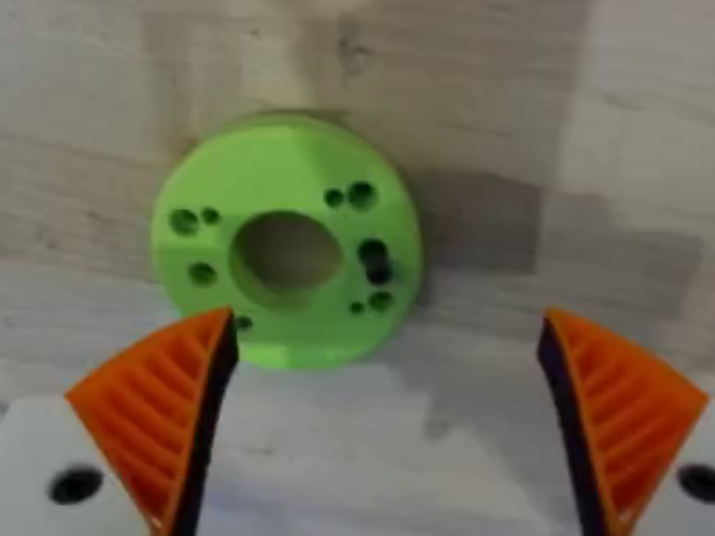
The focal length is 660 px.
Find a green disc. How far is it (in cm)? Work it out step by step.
Location: (284, 228)
Endpoints: (184, 160), (397, 321)
Apparent size = sqrt((397 - 184)**2 + (321 - 160)**2) = 267 px
Real size ~ 8.5 cm
Distance from the camera = focal length * real size / apparent size = 660 * 8.5 / 267 = 21.0 cm
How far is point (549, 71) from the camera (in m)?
0.204
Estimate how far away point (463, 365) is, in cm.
25.9
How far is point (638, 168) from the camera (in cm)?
21.8
